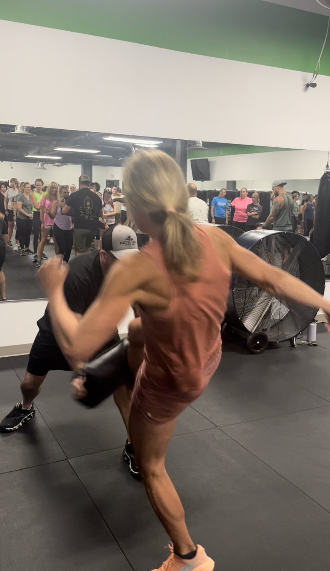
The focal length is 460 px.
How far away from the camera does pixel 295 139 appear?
16.2ft

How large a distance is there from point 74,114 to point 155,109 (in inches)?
29.5

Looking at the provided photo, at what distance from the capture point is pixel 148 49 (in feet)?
13.3

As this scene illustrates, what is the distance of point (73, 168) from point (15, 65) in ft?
2.91

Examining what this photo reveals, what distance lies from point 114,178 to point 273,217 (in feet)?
6.49

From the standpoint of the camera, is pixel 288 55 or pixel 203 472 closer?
pixel 203 472

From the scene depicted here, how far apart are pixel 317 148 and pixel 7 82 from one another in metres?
3.33

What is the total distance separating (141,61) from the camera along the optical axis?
13.2 ft

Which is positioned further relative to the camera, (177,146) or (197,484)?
(177,146)

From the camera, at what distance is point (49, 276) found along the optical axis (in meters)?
1.29

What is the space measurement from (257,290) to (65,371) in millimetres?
1790

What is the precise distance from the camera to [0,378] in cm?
349

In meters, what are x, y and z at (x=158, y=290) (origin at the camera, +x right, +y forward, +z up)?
(-0.02, 1.24, -0.01)

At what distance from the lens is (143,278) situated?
121cm

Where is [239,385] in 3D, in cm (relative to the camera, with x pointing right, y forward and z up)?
(57, 350, -76)

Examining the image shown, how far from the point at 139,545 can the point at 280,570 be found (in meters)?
0.56

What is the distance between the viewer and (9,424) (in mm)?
2703

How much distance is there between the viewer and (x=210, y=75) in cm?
434

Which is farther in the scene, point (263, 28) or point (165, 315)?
point (263, 28)

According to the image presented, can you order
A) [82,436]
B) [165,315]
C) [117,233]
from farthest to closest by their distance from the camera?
[82,436] > [117,233] > [165,315]

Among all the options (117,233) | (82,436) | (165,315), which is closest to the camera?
(165,315)

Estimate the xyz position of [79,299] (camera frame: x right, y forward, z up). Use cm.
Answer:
(-42, 223, -7)

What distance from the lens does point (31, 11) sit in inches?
140
